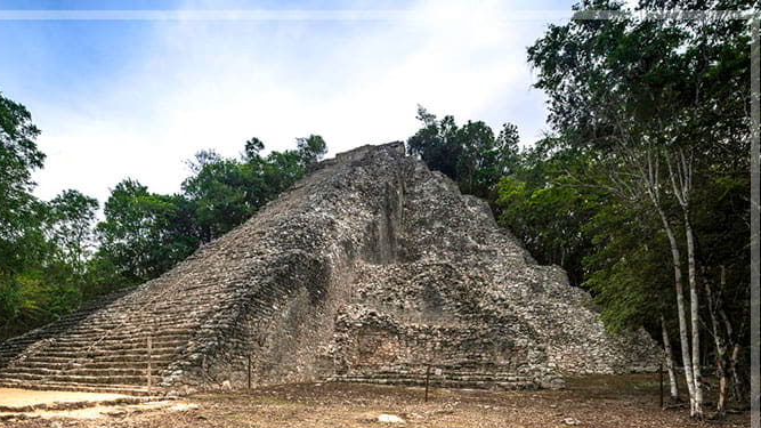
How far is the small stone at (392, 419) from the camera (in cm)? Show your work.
Opposite edges: (375, 418), (405, 420)
Real span ≈ 38.9 cm
Apparent span = √((405 - 375)² + (420 - 418)²) = 30 px
Focal length ≈ 530 px
Distance from the camera = focal length × real span / apparent span = 530 × 38.9 / 30 = 687.2 cm
